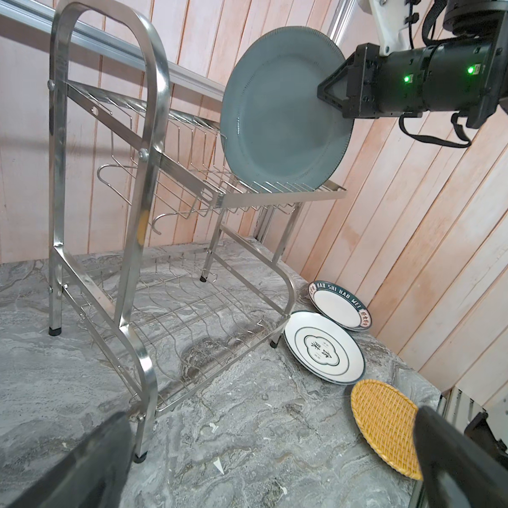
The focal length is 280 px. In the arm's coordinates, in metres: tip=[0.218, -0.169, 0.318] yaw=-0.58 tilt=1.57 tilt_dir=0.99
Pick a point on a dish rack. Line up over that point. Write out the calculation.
Dish rack: at (146, 176)
Going straight down, the gripper lands: below the picture
Gap right in the picture ~ -0.109 m
Gap up in the picture ~ 0.182 m
Picture right, in the arm's axes = (cos(yaw), sin(yaw)) = (cos(-0.58), sin(-0.58)) = (0.836, -0.548)
Picture up, in the arm's axes = (-sin(yaw), cos(yaw)) = (0.548, 0.836)
Move = gap right * picture right + gap up * picture up = -0.109 * (0.836, -0.548) + 0.182 * (0.548, 0.836) = (0.009, 0.212) m
Goal = tip + move = (0.218, -0.169) + (0.009, 0.212) = (0.227, 0.043) m
Distance to move = sqrt(0.009**2 + 0.212**2) = 0.212 m
Lined up before the move (within 0.02 m)? 0.212 >= 0.02, so no
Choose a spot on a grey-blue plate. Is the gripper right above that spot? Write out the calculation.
Grey-blue plate: at (282, 119)
Going straight down, the gripper lands: below the picture
Gap right in the picture ~ -0.004 m
Gap up in the picture ~ 0.392 m
Picture right, in the arm's axes = (cos(yaw), sin(yaw)) = (cos(-0.58), sin(-0.58)) = (0.836, -0.548)
Picture up, in the arm's axes = (-sin(yaw), cos(yaw)) = (0.548, 0.836)
Move = gap right * picture right + gap up * picture up = -0.004 * (0.836, -0.548) + 0.392 * (0.548, 0.836) = (0.211, 0.330) m
Goal = tip + move = (0.218, -0.169) + (0.211, 0.330) = (0.429, 0.161) m
Distance to move = sqrt(0.211**2 + 0.330**2) = 0.392 m
Lined up (within 0.02 m)? 0.392 >= 0.02, so no
